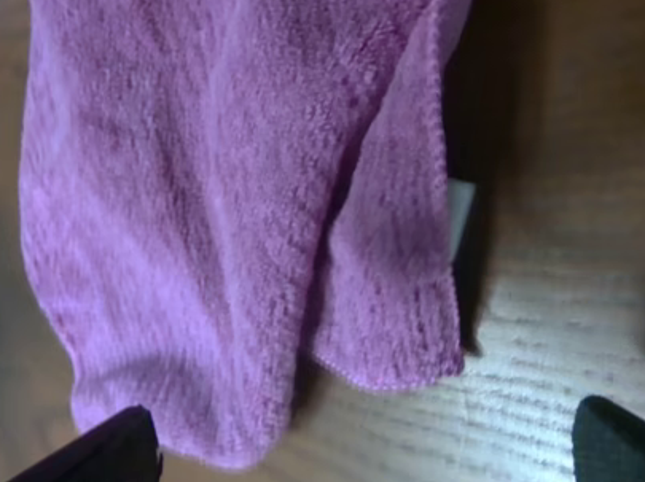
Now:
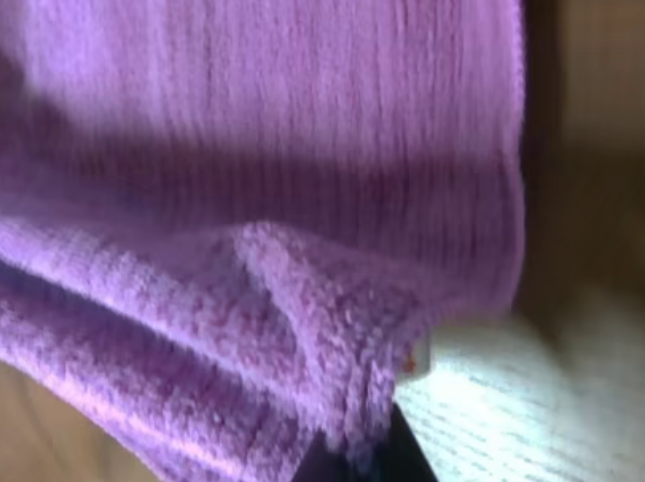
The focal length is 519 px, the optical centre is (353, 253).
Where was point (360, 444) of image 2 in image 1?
on the gripper
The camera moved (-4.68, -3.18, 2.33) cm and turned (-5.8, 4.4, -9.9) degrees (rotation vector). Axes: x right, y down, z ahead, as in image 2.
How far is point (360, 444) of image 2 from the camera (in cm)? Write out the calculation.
Match in image 1: it moves with the camera, so can't triangulate
Depth by eye ≈ 7.5 cm
